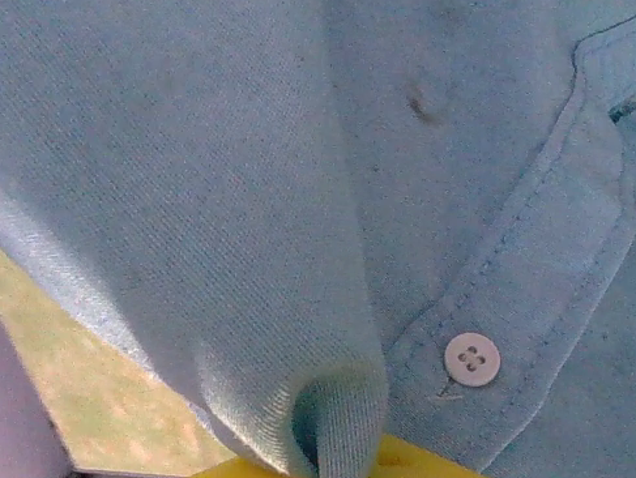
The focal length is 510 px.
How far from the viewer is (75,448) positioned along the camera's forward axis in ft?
1.485

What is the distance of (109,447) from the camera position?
42.7cm

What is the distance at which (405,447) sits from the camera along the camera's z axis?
81 mm

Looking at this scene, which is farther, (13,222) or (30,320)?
(30,320)

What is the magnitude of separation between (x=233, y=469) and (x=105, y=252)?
36mm

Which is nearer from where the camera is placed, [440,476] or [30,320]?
[440,476]

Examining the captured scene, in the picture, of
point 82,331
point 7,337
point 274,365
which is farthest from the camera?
point 7,337

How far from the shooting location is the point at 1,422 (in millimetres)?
488

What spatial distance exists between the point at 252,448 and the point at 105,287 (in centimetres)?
2.8

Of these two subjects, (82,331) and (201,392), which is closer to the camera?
(201,392)

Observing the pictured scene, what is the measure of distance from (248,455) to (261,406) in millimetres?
10

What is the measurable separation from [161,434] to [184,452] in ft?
0.076

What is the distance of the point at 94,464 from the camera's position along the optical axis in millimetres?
447

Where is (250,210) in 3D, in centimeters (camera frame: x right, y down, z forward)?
(-0.9, -0.4, 6.7)

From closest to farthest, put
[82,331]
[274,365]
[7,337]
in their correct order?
[274,365] < [82,331] < [7,337]

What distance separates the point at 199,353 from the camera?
2.55 inches

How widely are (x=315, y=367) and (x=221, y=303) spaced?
14 mm

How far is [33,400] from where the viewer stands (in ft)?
1.694

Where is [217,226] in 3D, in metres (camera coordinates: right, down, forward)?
(-0.013, -0.002, 0.065)

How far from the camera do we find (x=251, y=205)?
0.068 metres

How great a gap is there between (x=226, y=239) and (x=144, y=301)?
0.013 m

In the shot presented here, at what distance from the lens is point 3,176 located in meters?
0.065

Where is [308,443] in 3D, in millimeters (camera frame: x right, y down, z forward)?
(-1, 28, 68)
